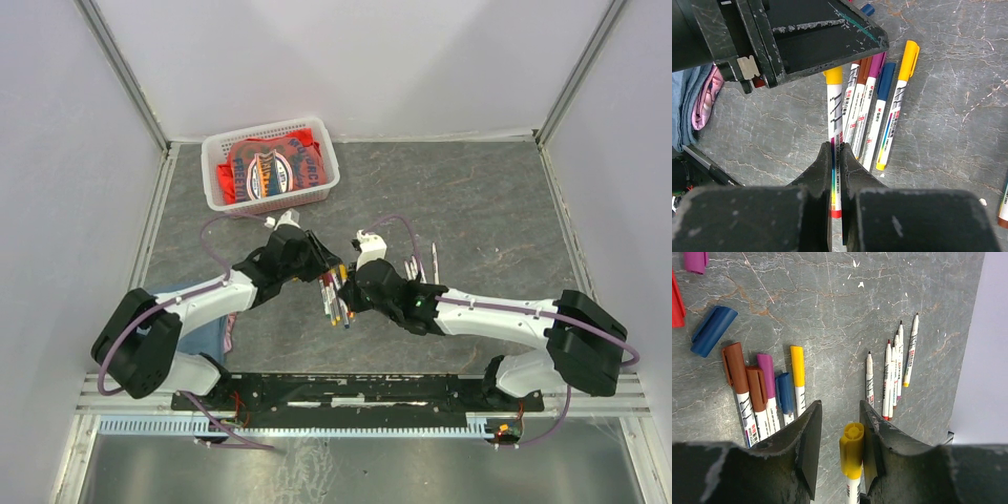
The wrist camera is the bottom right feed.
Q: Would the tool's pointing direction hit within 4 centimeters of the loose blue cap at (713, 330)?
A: no
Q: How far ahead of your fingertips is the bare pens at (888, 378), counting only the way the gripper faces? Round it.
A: roughly 13 centimeters
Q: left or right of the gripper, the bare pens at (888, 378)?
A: right
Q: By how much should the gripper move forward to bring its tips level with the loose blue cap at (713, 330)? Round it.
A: roughly 4 centimeters
